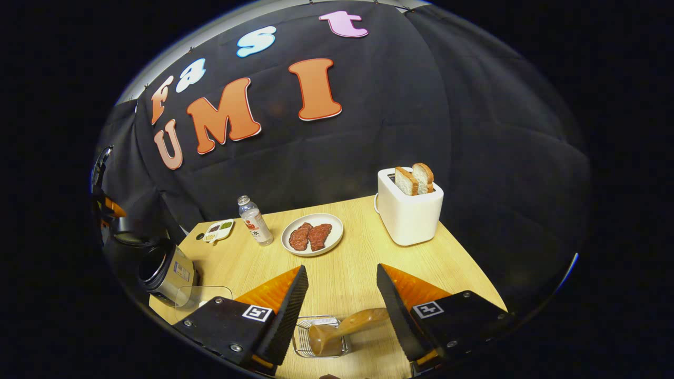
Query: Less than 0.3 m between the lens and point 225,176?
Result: Nope.
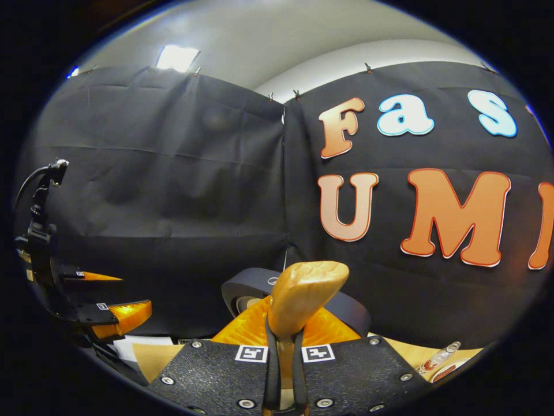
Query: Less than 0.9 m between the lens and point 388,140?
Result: Yep.
